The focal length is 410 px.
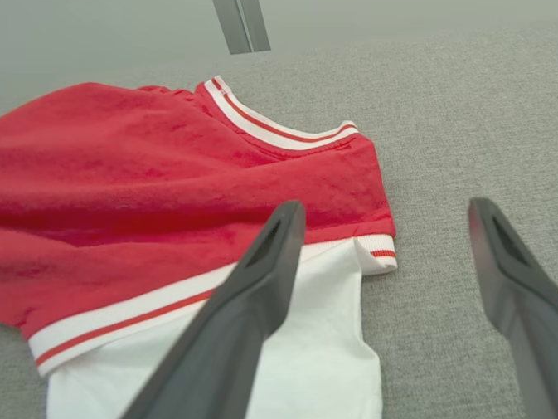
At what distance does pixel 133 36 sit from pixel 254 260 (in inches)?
31.34

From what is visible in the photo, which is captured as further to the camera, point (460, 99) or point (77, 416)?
point (460, 99)

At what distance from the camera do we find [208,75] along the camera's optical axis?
1.352ft

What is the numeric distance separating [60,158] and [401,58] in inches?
11.16

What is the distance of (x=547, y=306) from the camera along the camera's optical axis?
0.067 meters

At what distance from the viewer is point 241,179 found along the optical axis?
21.6cm

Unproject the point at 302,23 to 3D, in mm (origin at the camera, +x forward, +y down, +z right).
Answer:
(719, -334, 40)

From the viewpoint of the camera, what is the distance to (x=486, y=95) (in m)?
0.286

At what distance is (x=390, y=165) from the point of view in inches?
9.81

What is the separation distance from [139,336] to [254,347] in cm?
12.3

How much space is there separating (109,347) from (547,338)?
0.566ft

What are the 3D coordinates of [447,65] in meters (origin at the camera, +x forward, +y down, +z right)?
(0.335, -0.128, 0.148)

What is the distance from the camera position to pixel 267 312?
0.286 ft

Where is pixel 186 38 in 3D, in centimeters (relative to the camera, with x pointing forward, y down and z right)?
(76.7, -31.0, -16.5)

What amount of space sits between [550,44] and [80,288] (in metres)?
0.421

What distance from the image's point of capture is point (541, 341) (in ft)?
0.208

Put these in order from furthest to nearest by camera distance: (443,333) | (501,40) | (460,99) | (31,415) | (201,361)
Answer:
(501,40) > (460,99) > (31,415) > (443,333) > (201,361)

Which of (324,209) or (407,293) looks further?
(324,209)

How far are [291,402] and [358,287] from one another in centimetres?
5.4

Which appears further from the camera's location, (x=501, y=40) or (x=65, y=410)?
(x=501, y=40)

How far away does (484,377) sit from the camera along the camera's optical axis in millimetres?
155

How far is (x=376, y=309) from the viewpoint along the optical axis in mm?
187

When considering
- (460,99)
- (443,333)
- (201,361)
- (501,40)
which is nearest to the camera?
(201,361)
